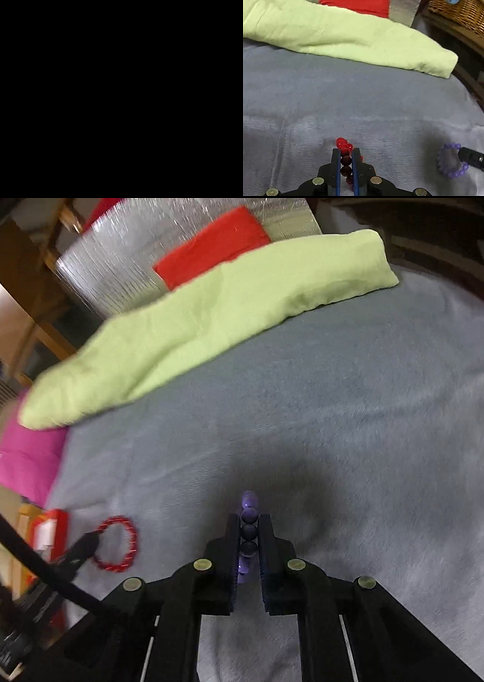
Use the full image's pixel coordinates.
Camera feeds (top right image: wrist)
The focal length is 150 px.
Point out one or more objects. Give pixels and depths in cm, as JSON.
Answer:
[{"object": "bed", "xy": [320, 106], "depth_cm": 21.1}]

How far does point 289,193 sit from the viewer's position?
0.203ft

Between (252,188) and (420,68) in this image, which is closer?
(252,188)

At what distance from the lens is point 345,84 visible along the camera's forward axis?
271mm

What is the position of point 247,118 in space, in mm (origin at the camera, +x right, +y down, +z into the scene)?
(-157, 24, 153)

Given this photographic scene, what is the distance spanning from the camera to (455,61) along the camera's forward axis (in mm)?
451

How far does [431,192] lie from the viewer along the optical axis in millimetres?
151

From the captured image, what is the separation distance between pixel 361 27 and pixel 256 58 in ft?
0.89

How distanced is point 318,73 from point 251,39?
217mm

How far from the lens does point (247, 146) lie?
0.13m

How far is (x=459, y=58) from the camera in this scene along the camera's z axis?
830 mm

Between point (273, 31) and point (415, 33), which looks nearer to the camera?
point (273, 31)

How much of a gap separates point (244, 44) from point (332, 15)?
9.93 inches

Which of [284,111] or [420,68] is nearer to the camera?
[284,111]

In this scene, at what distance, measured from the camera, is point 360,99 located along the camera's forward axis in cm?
24.9

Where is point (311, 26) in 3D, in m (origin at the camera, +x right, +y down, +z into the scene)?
(-0.112, -0.169, 0.295)

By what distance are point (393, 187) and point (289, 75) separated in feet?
0.83

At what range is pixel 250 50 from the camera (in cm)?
27.1
